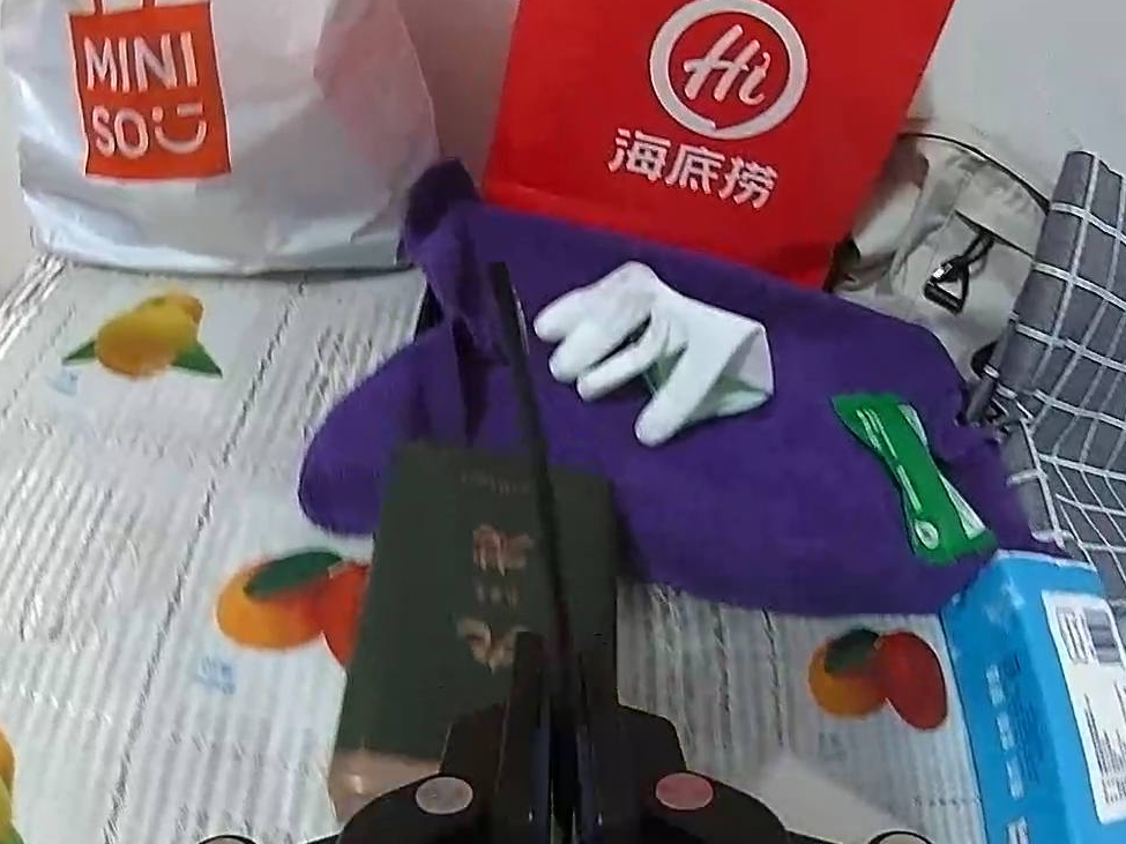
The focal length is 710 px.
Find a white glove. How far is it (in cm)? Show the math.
Location: (648, 353)
Opposite edges: (570, 383), (742, 315)
Apparent span = sqrt((742 - 570)^2 + (383 - 315)^2) = 185 px
True span: about 9.0 cm
Distance = focal length * true span / apparent span = 710 * 9.0 / 185 = 34.5 cm
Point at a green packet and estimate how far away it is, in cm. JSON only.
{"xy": [908, 480], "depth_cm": 36.7}
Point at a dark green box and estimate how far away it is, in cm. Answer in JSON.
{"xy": [475, 584], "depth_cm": 20.8}
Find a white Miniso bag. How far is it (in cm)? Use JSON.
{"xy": [198, 19], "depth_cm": 21.7}
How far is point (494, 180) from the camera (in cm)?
38.8
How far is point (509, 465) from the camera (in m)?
0.240
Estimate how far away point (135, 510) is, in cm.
26.0
